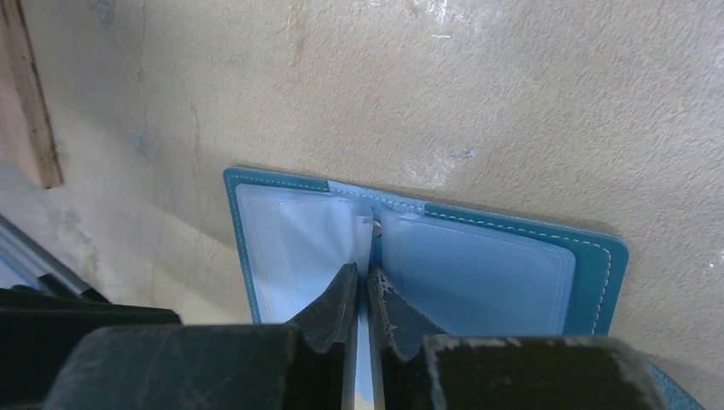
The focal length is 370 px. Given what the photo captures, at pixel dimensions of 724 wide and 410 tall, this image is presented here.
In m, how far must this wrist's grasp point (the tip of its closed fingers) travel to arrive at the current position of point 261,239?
0.059

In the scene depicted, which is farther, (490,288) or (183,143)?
(183,143)

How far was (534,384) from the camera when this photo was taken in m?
0.030

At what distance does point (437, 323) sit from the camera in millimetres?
141

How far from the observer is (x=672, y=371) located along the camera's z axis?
10.9cm

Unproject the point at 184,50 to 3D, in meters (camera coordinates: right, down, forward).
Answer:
(-0.082, -0.071, 0.163)

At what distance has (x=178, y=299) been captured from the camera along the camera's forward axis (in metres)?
0.259

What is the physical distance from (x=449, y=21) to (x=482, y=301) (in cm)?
8.9

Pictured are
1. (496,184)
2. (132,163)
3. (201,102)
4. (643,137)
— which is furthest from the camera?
(132,163)

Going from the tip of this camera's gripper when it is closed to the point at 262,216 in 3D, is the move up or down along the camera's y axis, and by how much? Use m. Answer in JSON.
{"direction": "up", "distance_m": 0.023}

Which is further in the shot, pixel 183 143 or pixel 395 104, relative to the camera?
pixel 183 143

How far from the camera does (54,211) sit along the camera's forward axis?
32.0 cm

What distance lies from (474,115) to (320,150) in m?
0.061

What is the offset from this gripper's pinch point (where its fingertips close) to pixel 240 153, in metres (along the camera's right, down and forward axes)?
(-0.057, -0.052, 0.021)

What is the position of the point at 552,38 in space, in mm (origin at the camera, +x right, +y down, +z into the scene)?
(47, -44, 94)

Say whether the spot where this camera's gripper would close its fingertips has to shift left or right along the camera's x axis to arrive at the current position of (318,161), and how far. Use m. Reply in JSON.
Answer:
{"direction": "left", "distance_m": 0.018}

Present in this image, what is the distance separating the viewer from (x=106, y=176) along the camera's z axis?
0.246 meters

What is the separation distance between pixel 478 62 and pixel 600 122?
3.6cm

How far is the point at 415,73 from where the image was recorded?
4.53 inches

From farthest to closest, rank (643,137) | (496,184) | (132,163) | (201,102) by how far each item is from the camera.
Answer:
(132,163) > (201,102) > (496,184) > (643,137)

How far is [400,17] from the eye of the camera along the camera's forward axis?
0.364 feet

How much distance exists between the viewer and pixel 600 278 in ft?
0.346

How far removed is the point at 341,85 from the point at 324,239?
0.206ft

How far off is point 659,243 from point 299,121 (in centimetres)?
12.3

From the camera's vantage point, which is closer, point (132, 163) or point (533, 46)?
point (533, 46)

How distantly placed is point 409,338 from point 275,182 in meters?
0.107

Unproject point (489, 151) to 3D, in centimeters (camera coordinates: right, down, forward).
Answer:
(3.7, -1.8, 11.2)
